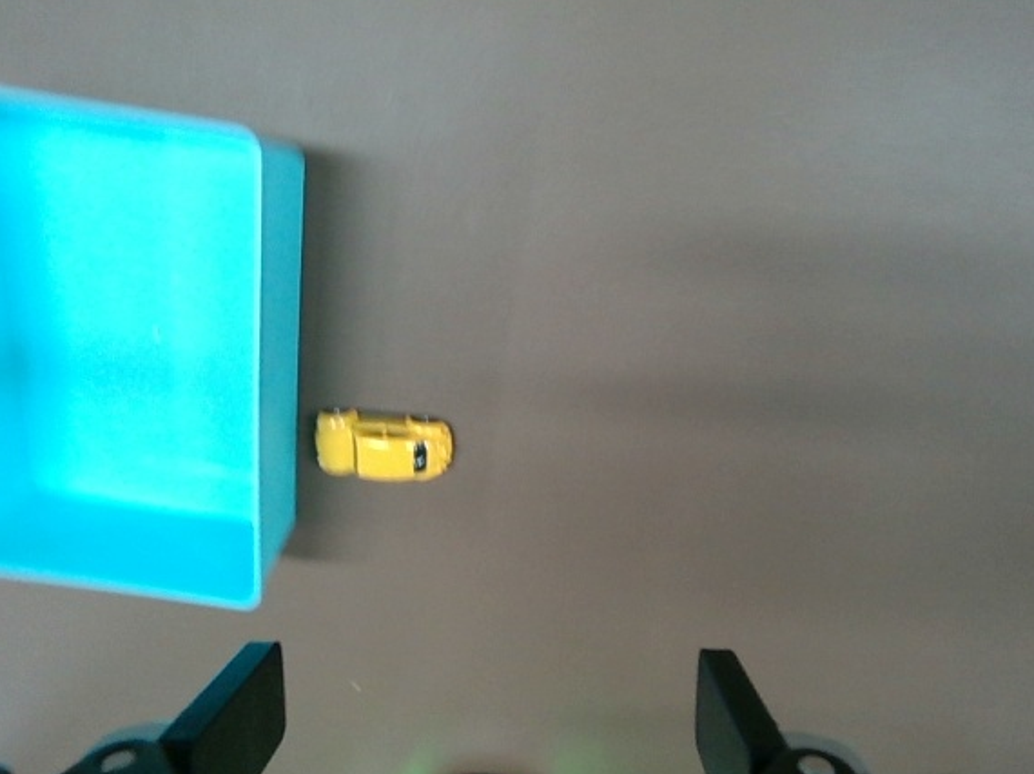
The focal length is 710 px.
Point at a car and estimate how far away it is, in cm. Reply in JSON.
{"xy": [385, 445], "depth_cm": 53.1}
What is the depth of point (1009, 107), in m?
0.461
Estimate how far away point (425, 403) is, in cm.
54.9
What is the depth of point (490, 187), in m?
0.490
